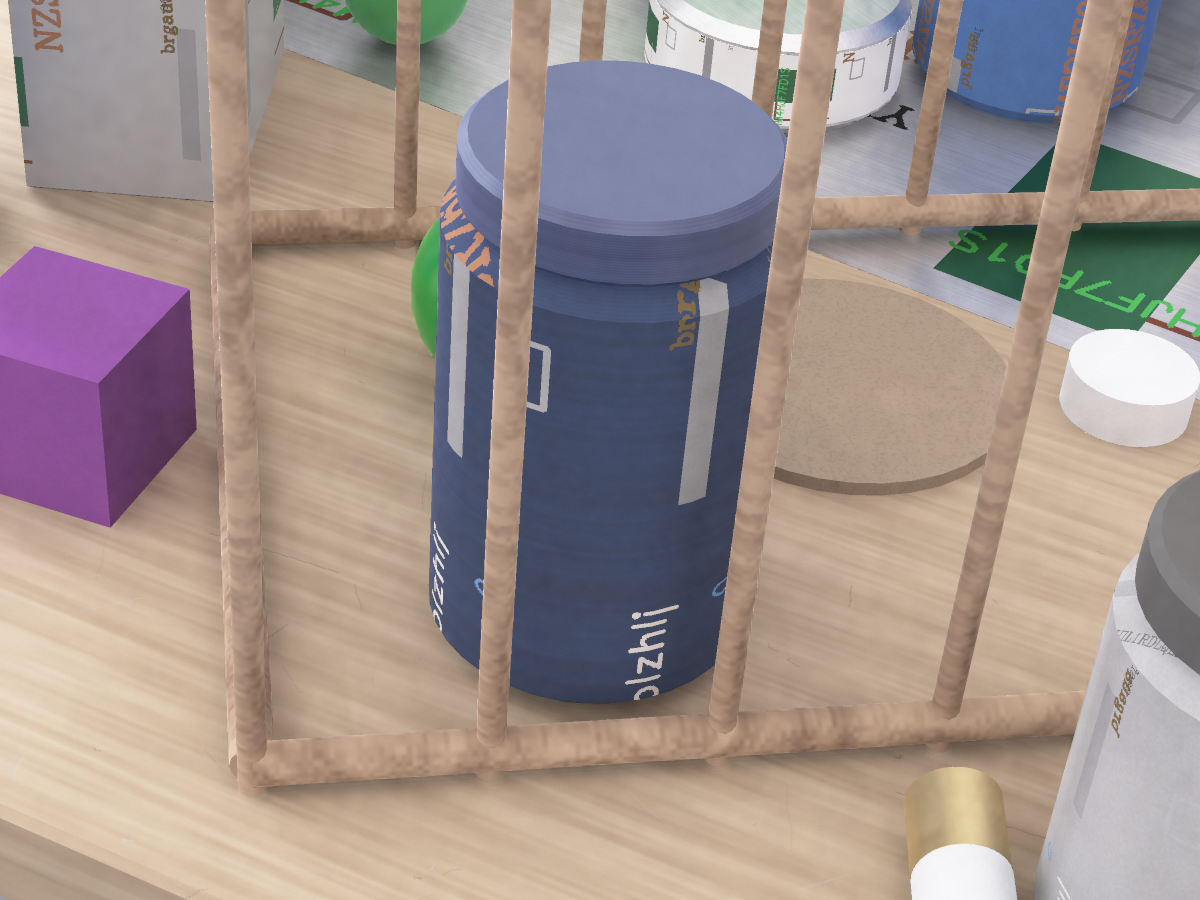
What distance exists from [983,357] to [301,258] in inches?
7.66

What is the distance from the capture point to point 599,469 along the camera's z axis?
45.9 cm

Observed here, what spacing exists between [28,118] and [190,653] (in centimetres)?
20.9

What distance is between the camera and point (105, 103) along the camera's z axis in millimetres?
644

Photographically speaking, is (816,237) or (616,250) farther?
(816,237)

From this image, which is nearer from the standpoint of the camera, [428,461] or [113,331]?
[113,331]

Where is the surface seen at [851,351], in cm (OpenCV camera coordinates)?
(6.9, -2.7, 61.8)

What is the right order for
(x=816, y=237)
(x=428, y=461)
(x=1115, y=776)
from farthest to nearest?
(x=816, y=237) → (x=428, y=461) → (x=1115, y=776)

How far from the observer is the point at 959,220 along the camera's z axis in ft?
2.209

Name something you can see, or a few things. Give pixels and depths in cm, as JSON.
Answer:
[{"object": "jar", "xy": [607, 374], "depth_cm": 44.4}, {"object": "cube", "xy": [90, 383], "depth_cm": 51.9}]

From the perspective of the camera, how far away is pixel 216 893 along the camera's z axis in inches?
18.01

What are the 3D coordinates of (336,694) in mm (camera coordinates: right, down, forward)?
(-59, 55, 505)

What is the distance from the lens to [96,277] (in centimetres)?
55.2

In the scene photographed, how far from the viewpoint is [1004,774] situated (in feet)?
1.640

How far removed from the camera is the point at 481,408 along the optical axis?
46.3 cm

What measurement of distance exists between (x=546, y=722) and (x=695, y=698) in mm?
35

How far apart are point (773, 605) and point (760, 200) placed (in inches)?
5.20

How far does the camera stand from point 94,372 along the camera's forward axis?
0.521 m
